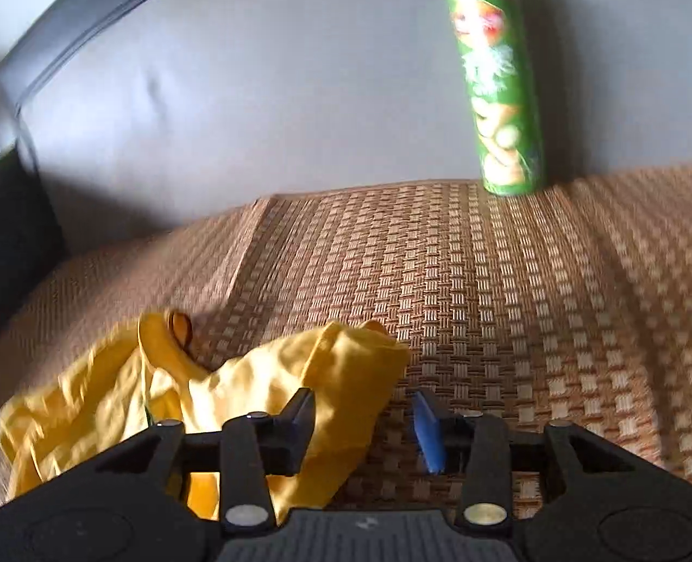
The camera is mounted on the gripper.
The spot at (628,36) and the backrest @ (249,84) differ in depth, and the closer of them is the spot at (628,36).
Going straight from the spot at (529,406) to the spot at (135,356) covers 0.296 m.
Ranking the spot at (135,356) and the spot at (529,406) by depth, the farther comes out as the spot at (135,356).
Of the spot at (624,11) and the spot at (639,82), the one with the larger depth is the spot at (639,82).
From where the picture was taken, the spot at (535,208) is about 0.330 m away.
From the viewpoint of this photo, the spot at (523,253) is 0.289 m away.
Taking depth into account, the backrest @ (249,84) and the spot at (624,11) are 0.394 m apart.
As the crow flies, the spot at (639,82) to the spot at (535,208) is 0.189 m.
